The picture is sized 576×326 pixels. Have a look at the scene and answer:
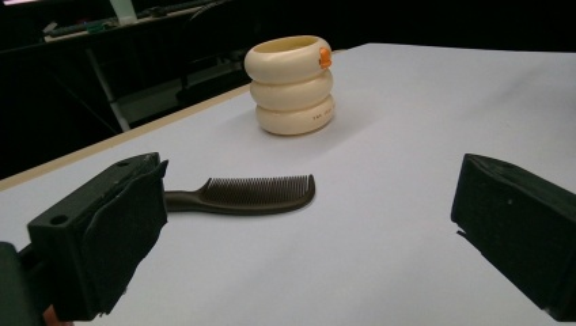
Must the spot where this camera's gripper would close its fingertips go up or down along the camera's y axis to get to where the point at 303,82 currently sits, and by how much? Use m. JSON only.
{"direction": "up", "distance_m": 0.091}

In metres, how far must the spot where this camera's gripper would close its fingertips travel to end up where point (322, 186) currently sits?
0.164

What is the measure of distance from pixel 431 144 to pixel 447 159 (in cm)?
2.9

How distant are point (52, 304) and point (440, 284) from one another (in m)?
0.189

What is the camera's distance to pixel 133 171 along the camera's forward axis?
7.8 centimetres

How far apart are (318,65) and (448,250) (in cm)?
21.9

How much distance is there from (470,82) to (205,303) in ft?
1.473

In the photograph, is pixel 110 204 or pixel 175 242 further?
pixel 175 242

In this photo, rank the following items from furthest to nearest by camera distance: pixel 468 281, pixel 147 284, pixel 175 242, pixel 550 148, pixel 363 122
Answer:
1. pixel 363 122
2. pixel 550 148
3. pixel 175 242
4. pixel 147 284
5. pixel 468 281

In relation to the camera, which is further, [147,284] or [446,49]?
[446,49]

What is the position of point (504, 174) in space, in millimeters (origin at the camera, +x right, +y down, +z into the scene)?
(55, 3, 75)

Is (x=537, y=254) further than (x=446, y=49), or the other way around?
(x=446, y=49)

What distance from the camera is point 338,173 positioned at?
0.942 ft

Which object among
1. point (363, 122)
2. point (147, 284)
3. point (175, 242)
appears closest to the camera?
point (147, 284)

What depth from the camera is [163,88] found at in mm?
1627

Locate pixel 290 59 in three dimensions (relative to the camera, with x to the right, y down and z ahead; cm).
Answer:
(0.2, -11.0, 31.2)

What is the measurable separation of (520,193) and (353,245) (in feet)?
0.502

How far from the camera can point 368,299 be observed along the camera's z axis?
17.6 centimetres

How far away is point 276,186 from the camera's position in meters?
0.278

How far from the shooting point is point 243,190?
277 millimetres

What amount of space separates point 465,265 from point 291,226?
0.122 meters

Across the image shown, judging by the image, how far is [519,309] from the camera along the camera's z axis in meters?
0.160

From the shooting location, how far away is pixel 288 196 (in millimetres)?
263

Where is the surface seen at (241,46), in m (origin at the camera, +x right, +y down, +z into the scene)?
(-0.179, -0.443, 1.120)

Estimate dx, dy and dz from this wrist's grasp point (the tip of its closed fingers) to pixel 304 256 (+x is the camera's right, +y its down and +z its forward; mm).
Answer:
(2, 64, 99)

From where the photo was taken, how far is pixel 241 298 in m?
0.188

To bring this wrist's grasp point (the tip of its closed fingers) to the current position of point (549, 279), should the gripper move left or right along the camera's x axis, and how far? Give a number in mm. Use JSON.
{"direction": "right", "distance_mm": 46}
